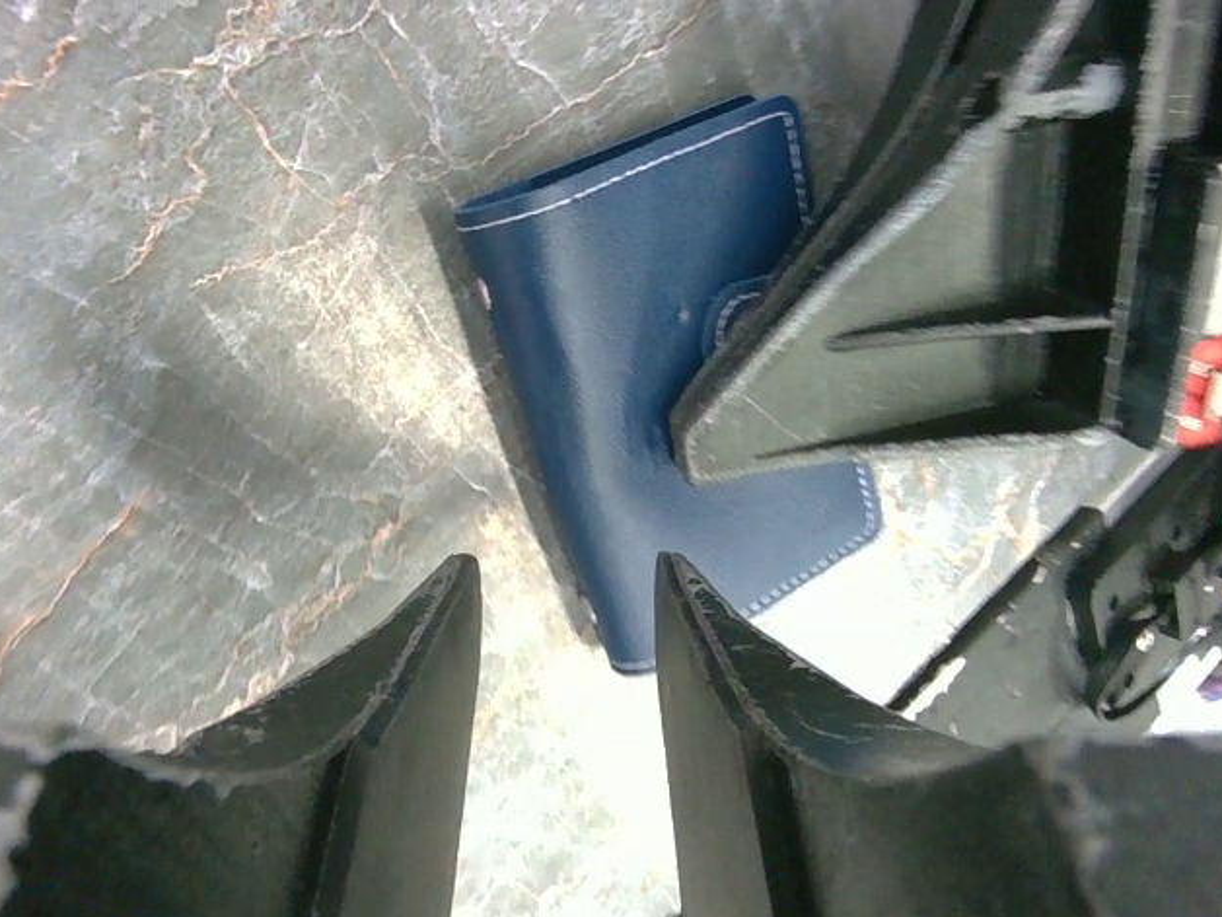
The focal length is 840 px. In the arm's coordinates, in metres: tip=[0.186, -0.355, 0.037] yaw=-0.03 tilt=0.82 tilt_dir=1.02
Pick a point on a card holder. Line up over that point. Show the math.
Card holder: at (621, 248)
Where the gripper would land: (496, 535)
Offset right in the image ≈ 0.019 m
Offset up in the image ≈ 0.058 m
Image right, in the arm's axes = (cos(yaw), sin(yaw)) = (cos(-0.03), sin(-0.03)) = (1.000, -0.030)
Image up, in the arm's axes = (-sin(yaw), cos(yaw)) = (0.030, 1.000)
Move = offset right · image right + offset up · image up = 0.019 · (1.000, -0.030) + 0.058 · (0.030, 1.000) = (0.021, 0.057) m
Goal = tip + move = (0.186, -0.355) + (0.021, 0.057) = (0.207, -0.298) m
Length of the move = √(0.021² + 0.057²) = 0.061 m
Lined up before moving (within 0.02 m)? 0.061 ≥ 0.02, so no
